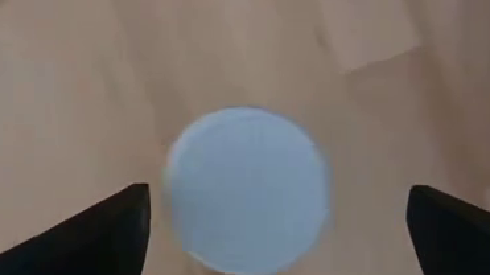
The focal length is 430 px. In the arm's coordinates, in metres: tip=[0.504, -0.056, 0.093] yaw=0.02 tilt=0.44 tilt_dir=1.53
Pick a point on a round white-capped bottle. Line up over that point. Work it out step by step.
Round white-capped bottle: at (248, 192)
Going straight down, the gripper lands at: (288, 207)
Gap right in the picture ≈ -0.010 m
Gap up in the picture ≈ 0.004 m
Picture right, in the arm's axes = (cos(yaw), sin(yaw)) = (cos(0.02), sin(0.02)) = (1.000, 0.020)
Picture up, in the arm's axes = (-sin(yaw), cos(yaw)) = (-0.020, 1.000)
Move = gap right * picture right + gap up * picture up = -0.010 * (1.000, 0.020) + 0.004 * (-0.020, 1.000) = (-0.010, 0.004) m
Goal = tip + move = (0.504, -0.056) + (-0.010, 0.004) = (0.494, -0.052) m
Distance to move = sqrt((-0.010)^2 + 0.004^2) = 0.011 m
Already lined up (within 0.02 m)? 0.011 < 0.02, so yes
